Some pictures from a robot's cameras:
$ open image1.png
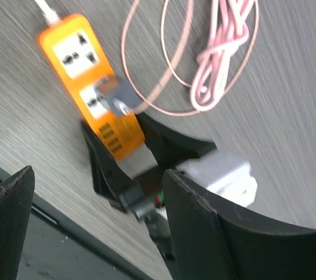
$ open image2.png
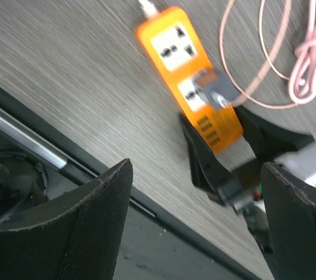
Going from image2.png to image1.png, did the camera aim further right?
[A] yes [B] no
A
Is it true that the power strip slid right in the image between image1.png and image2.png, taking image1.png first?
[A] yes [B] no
A
